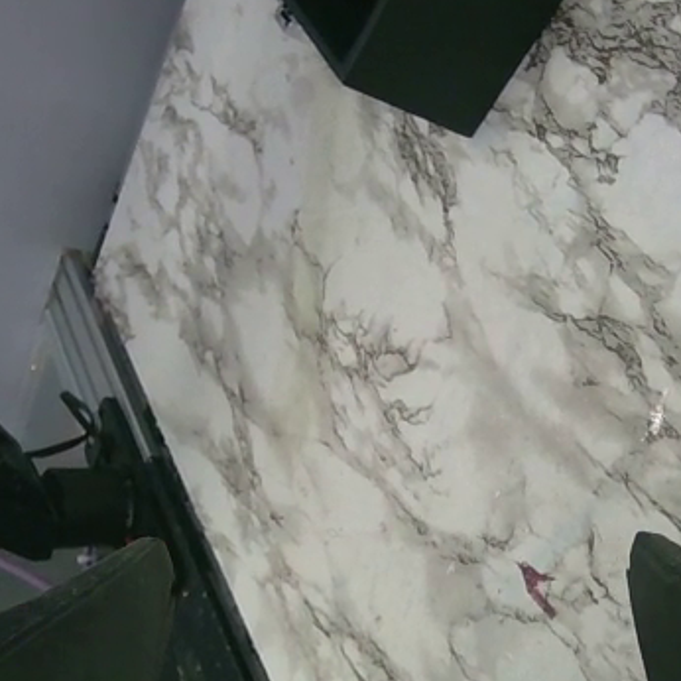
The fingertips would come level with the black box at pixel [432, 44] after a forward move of 245 millimeters.
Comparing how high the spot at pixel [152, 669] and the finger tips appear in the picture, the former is lower.
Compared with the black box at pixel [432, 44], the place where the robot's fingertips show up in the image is lower.
